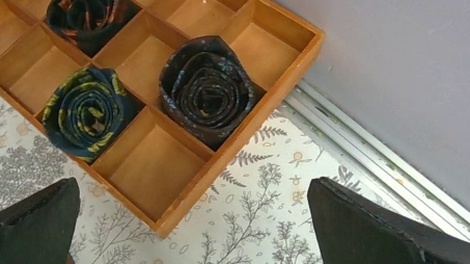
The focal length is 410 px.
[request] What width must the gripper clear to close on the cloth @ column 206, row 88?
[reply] 3.5 inches
